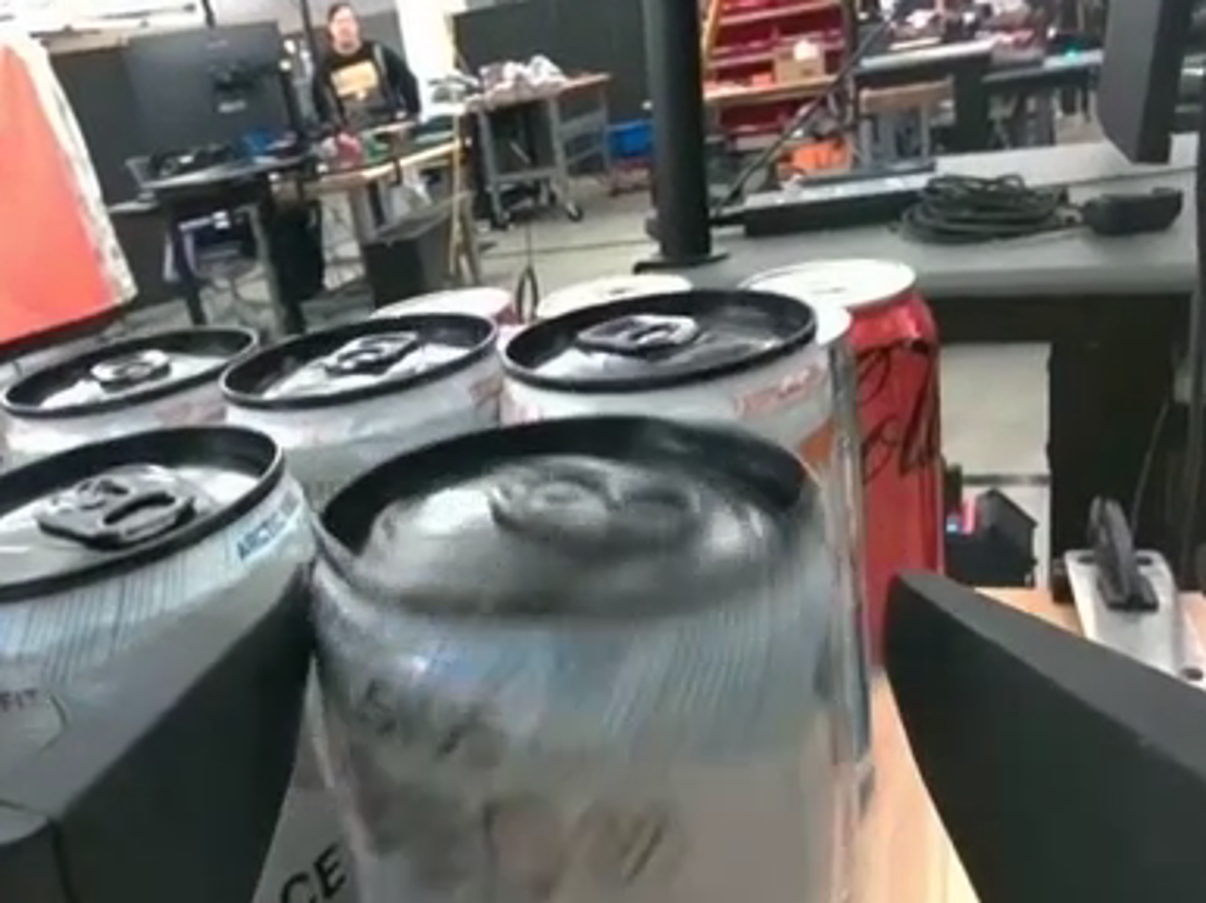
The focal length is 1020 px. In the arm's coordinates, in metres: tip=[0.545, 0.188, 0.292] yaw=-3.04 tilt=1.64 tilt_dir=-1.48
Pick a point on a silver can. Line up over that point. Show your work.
Silver can: pixel (579, 707)
Where the gripper would land: (602, 610)
Offset right in the picture ≈ -0.003 m
Offset up in the picture ≈ -0.024 m
Picture right, in the arm's axes = (cos(yaw), sin(yaw)) = (cos(-3.04), sin(-3.04)) = (-0.995, -0.101)
Picture up, in the arm's axes = (-sin(yaw), cos(yaw)) = (0.101, -0.995)
Move = offset right × picture right + offset up × picture up = -0.003 × (-0.995, -0.101) + (-0.024) × (0.101, -0.995) = (0.001, 0.024) m
New position = tip + move = (0.545, 0.188) + (0.001, 0.024) = (0.546, 0.212) m
Distance to move = √(0.001² + 0.024²) = 0.024 m
Lined up to begin with (within 0.02 m)? 0.024 ≥ 0.02, so no
